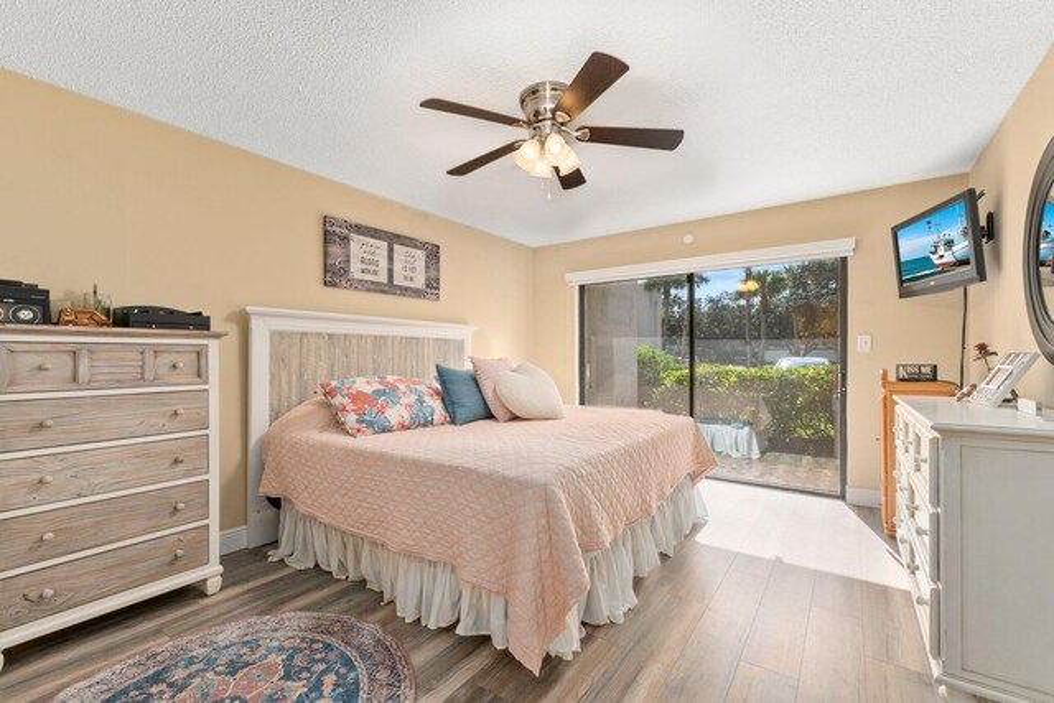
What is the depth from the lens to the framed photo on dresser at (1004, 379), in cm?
194.4
